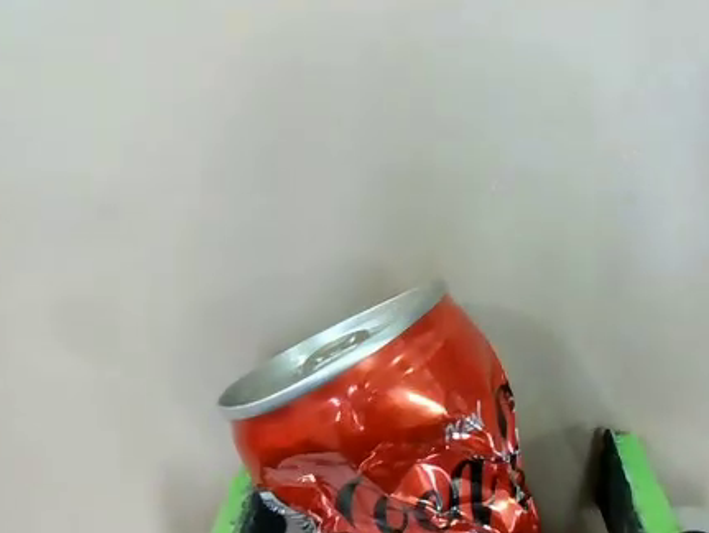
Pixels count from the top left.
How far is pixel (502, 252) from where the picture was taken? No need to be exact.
5 in.
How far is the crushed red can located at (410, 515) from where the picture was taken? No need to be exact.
4 in.
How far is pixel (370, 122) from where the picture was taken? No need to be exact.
5 in.
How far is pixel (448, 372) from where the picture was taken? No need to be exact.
4 in.
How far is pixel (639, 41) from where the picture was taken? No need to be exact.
5 in.
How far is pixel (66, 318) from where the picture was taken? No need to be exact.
6 in.
